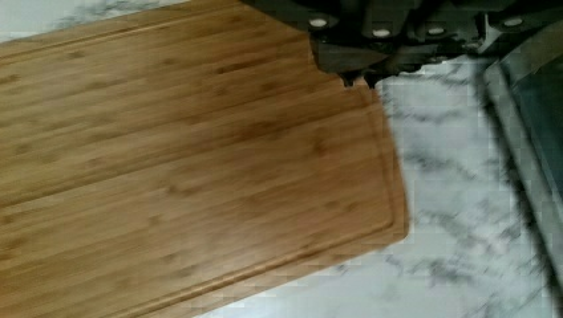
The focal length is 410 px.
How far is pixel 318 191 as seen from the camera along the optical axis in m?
0.388

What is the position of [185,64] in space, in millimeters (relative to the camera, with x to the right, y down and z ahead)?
(-101, -90, 406)

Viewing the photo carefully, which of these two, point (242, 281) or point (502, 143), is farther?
point (502, 143)

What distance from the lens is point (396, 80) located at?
0.450 metres

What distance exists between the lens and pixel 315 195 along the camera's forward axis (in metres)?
0.387

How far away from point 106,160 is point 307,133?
18.7cm

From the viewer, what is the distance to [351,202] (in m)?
0.389

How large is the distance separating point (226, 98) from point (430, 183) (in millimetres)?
226

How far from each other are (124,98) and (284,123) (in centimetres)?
15.4

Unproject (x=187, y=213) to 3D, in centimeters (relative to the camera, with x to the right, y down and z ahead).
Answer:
(-9.0, 5.3, 36.9)

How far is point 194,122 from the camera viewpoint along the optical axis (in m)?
0.391

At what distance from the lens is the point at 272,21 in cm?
43.0

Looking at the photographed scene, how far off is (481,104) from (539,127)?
0.070 metres

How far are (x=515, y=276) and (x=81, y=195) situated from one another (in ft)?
1.384

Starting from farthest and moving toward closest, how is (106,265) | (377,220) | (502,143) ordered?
(502,143) → (377,220) → (106,265)

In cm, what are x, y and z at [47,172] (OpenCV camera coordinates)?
(-21.3, 1.6, 36.4)

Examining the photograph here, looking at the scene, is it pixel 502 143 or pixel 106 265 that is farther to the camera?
pixel 502 143

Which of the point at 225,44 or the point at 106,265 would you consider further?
the point at 225,44

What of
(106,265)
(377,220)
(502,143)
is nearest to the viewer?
(106,265)

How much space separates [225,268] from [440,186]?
23.2 cm

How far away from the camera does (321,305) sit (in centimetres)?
37.8

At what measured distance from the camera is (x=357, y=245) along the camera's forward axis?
1.258 feet

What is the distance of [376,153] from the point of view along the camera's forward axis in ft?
1.331
